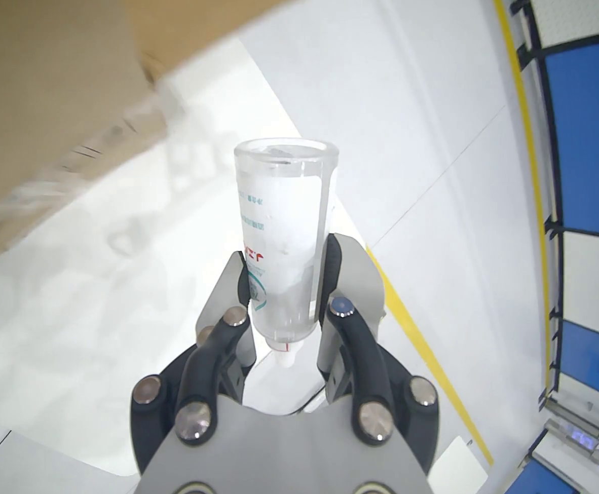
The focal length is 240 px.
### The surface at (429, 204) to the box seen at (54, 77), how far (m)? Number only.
1.613

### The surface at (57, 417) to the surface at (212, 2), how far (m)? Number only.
0.516

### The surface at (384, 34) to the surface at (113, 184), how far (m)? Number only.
1.360

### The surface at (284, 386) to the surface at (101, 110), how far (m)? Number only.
1.358

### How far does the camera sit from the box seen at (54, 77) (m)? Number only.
0.125

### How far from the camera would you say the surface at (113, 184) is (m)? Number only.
0.277

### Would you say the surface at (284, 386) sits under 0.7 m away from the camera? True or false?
False

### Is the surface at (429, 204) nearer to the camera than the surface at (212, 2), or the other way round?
surface at (212, 2)

